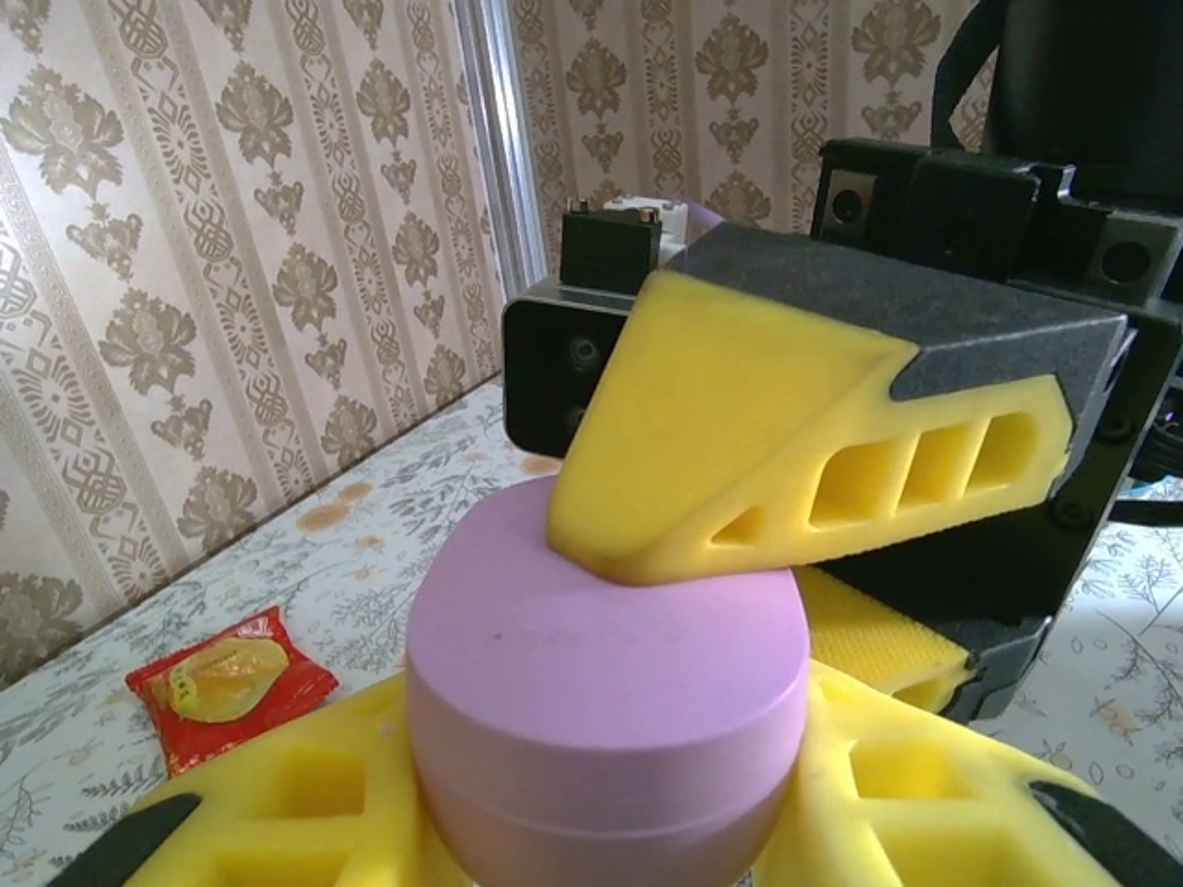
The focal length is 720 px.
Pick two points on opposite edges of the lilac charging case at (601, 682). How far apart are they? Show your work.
True span ≈ 3.7 cm
Edges: (407, 682), (806, 682)
Span in pixels = 806 − 407 = 399 px
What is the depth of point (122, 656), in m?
0.439
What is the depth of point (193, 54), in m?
0.503
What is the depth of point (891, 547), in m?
0.138
